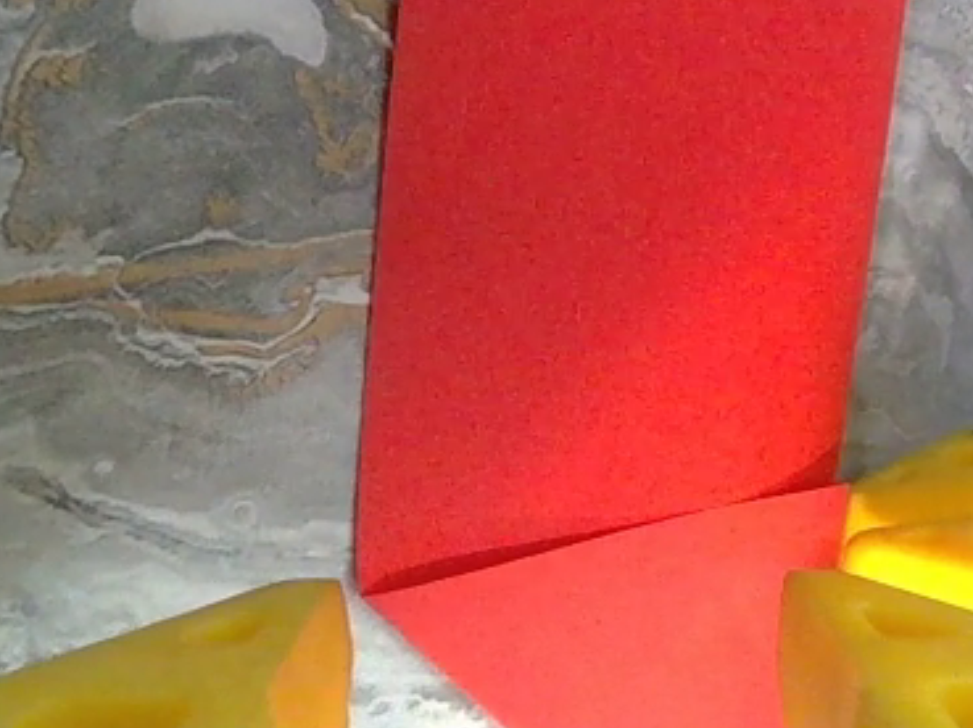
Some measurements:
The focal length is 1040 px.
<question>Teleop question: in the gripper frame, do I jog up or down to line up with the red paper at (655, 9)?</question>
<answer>It's up in the gripper's frame.</answer>
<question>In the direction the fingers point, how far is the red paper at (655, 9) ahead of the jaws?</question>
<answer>8.1 centimetres forward.</answer>
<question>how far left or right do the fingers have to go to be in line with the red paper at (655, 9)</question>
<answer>From here, 1.4 centimetres to the right.</answer>
